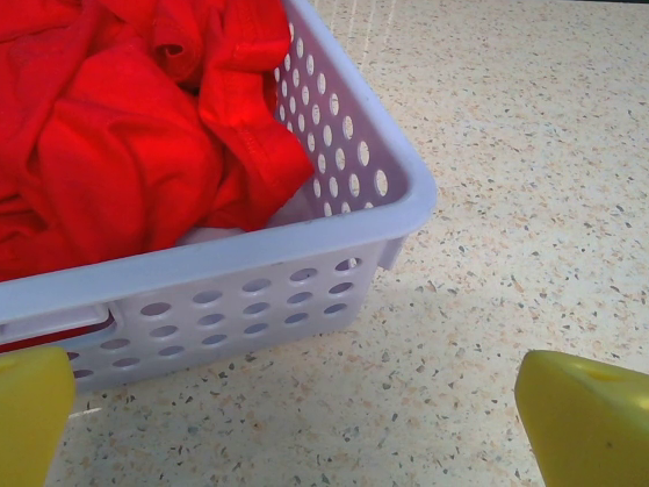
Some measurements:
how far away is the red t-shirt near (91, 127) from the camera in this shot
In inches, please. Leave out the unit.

6.6

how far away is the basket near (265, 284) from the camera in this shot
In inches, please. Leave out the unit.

5.4

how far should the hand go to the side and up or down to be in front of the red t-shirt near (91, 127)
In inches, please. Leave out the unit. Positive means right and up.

-3.0, +0.9

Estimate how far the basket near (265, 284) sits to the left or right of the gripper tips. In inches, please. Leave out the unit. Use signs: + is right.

-0.3

